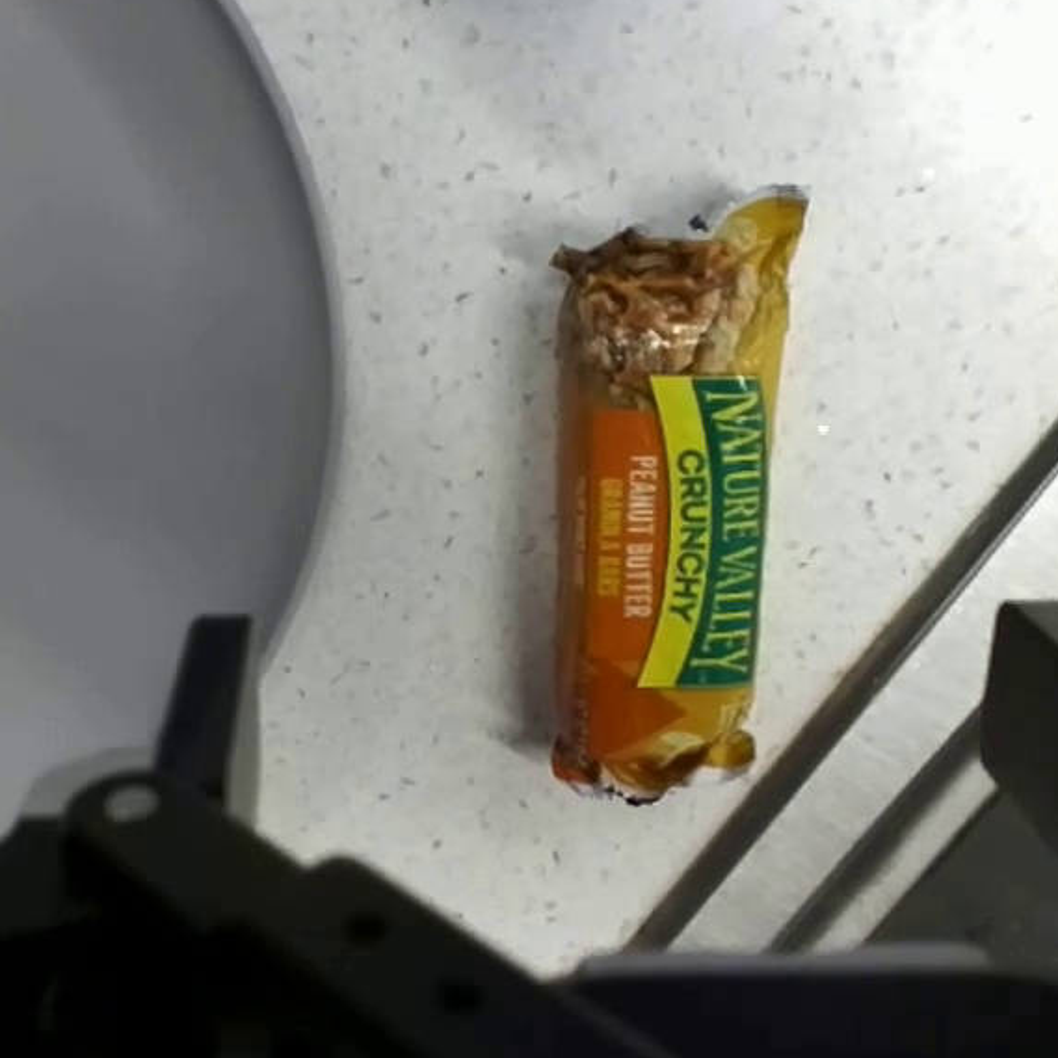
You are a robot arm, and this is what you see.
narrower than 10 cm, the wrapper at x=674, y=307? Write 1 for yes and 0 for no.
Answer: 1
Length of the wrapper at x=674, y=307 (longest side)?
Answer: Around 11.8 cm long.
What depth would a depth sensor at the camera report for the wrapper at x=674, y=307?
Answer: Somewhere near 26.2 cm.
